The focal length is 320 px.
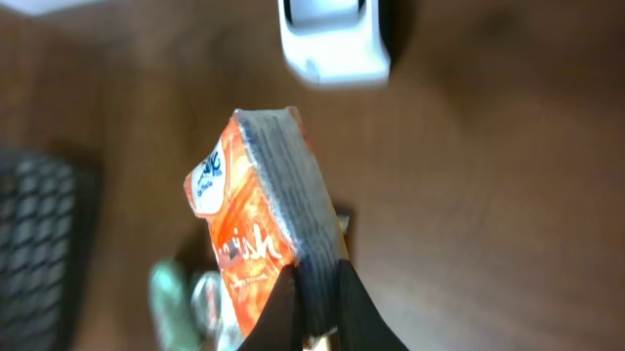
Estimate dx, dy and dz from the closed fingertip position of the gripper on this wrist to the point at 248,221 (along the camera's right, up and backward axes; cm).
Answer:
(-2.0, 1.9, -0.8)

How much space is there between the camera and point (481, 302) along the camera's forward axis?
0.800 feet

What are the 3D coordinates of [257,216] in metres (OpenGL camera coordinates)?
(-0.016, -0.013, -0.098)

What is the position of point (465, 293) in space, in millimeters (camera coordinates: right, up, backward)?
(124, -95, -250)

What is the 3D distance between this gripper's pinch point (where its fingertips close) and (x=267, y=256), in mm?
17

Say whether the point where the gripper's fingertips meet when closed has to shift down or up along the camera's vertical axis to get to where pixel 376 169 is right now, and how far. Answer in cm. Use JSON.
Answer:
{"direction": "up", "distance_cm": 3.9}

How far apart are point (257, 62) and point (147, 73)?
0.208m

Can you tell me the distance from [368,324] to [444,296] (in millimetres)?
231

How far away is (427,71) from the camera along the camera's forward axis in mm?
273

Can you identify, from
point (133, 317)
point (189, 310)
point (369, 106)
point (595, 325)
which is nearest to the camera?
point (595, 325)

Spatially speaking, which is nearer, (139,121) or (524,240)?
(524,240)

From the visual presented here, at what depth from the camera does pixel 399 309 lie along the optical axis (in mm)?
274

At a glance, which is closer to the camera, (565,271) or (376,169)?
(565,271)

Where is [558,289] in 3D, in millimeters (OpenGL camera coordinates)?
(176, -81, -221)

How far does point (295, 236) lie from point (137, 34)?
532 millimetres

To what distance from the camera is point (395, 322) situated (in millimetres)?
275

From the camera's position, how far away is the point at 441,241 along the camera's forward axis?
26.0 centimetres

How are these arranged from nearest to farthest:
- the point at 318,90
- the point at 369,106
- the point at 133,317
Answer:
the point at 369,106 < the point at 318,90 < the point at 133,317

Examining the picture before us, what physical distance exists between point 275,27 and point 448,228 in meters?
0.277

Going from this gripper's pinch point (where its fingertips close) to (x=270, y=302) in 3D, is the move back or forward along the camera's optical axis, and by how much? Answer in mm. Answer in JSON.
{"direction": "back", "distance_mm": 24}

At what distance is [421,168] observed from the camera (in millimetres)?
272

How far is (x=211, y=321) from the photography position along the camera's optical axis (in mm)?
351

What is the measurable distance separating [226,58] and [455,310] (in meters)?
0.363

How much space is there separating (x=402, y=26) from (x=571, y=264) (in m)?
0.230

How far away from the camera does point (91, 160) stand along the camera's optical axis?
21.06 inches

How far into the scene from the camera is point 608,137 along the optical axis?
0.212 m
